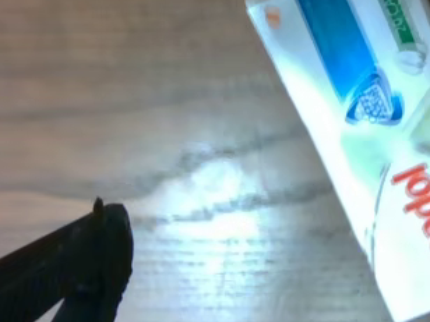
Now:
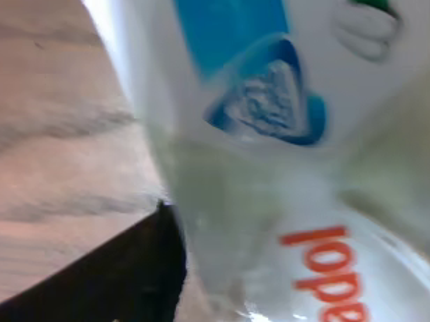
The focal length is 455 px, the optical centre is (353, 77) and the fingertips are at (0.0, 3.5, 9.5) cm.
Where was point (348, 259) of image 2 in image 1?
[429, 184]
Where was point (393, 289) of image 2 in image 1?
out of view
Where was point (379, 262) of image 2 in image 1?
out of view
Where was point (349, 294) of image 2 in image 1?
out of view
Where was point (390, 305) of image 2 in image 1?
out of view
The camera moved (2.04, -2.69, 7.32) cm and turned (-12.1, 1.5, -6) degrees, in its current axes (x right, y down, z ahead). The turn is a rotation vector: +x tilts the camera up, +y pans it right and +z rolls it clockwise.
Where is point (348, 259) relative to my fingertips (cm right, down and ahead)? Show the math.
In image 1: (429, 184)
Lens distortion: small
Without the rotation = (429, 184) rotated by (12.1, -1.5, 6) degrees = (409, 92)
Shift in y = 92 − 259 = -167 px
Pixels from centre = 92 − 77 = 15 px
Depth = (focal length × move down − pixels from centre × move ahead) / shift = (455 × (-2.69) − 15 × 7.32) / (-167) = (-1223.95 − 109.8) / (-167) = -1333.75 / (-167) = 8.0 cm
Right of the camera = (x − centre x) × depth / focal length = (348 − 353) × 8.0 / 455 = -0.1 cm
Down from the camera = (y − centre y) × depth / focal length = (259 − 77) × 8.0 / 455 = 3.2 cm
From the fingertips = (right, down, depth) − fingertips = (-0.1, 3.2, 8.0) − (0.0, 3.5, 9.5) = (-0.1, -0.3, -1.5) cm
Between the fingers? yes
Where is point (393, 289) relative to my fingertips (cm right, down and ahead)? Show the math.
In image 1: out of view, so can't triangulate
Depth by eye ≈ 7.9 cm
Right of the camera = (x − centre x) × depth / focal length = (393 − 353) × 7.9 / 455 = 0.7 cm
Down from the camera = (y − centre y) × depth / focal length = (289 − 77) × 7.9 / 455 = 3.7 cm
From the fingertips = (right, down, depth) − fingertips = (0.7, 3.7, 7.9) − (0.0, 3.5, 9.5) = (0.7, 0.2, -1.6) cm
Between the fingers? yes
